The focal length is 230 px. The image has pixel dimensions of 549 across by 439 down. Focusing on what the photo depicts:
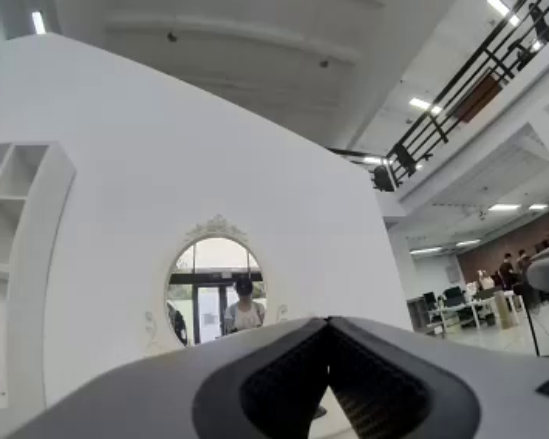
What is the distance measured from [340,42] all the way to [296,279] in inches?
181.66

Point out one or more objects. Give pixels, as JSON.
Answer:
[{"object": "oval mirror", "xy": [214, 289]}]

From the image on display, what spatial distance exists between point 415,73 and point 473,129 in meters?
2.466

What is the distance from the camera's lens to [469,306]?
4906 millimetres

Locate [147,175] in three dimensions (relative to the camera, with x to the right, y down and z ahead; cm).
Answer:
(-72.2, -23.5, 127.3)

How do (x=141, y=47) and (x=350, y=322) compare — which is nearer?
(x=350, y=322)

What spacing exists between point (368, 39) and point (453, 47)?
1.773 meters

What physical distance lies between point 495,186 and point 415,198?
5.692ft

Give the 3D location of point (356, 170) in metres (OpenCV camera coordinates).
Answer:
(0.605, -0.364, 1.634)

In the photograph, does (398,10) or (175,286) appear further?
(398,10)

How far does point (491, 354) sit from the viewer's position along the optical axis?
0.169 ft

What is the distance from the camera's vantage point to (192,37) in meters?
3.690

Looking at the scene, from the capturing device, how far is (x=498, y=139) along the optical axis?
185.9 centimetres

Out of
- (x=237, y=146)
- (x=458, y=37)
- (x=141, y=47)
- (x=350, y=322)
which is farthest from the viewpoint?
(x=141, y=47)

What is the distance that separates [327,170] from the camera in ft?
5.129

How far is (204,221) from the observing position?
1.189 metres

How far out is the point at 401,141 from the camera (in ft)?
12.476

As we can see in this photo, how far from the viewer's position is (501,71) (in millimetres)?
1784
